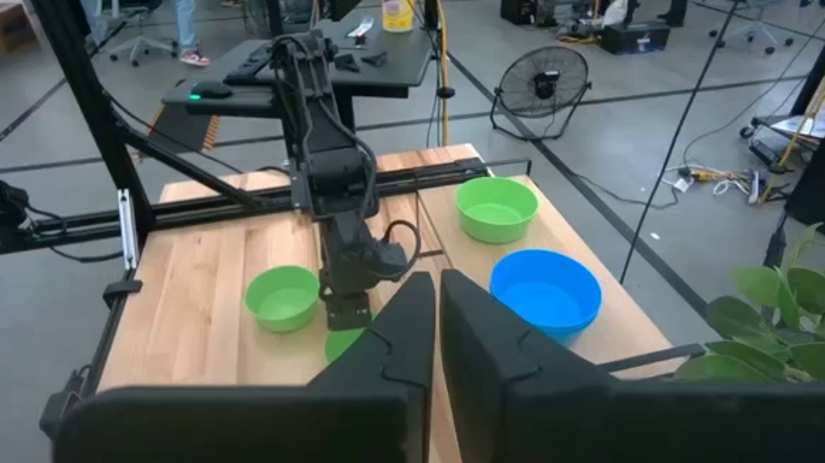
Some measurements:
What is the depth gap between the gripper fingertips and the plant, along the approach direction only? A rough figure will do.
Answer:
Approximately 102 mm
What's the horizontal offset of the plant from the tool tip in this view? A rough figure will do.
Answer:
198 mm right
